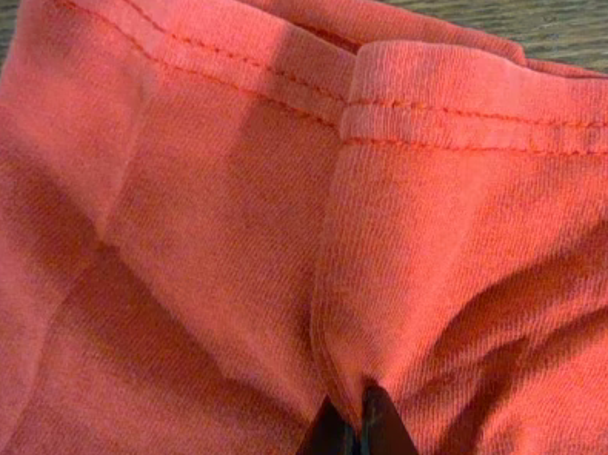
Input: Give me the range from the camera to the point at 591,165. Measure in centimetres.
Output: ~9.3 centimetres.
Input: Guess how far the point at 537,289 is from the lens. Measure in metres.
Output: ~0.094 metres.
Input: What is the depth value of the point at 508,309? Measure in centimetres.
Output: ~9.5 centimetres.
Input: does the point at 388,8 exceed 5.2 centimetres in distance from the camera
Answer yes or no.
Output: Yes.
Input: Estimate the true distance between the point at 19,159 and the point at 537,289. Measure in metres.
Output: ~0.109 metres.
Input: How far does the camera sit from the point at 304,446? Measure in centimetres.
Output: ~7.0 centimetres.
